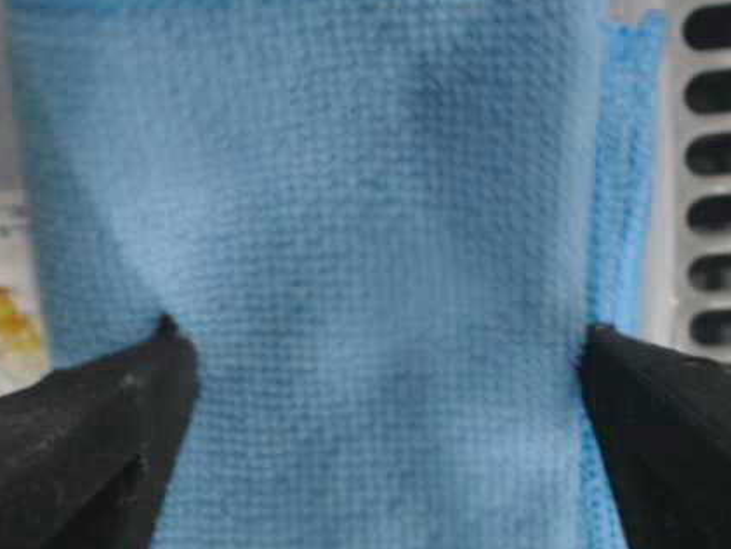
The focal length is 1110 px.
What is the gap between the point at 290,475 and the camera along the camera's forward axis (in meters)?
0.158

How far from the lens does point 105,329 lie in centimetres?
15.6

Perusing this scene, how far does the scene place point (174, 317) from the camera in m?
0.155

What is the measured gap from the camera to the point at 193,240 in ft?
0.505

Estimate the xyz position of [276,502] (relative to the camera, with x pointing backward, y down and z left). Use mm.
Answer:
(-158, 33, 13)

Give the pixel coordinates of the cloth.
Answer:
(342, 297)

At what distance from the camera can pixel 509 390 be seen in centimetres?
15.5

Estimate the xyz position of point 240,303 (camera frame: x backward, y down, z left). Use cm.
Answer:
(-15.5, 0.4, 1.7)

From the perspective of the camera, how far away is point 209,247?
0.154 metres

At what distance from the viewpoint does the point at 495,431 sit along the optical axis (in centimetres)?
15.6

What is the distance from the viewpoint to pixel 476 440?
0.156 m
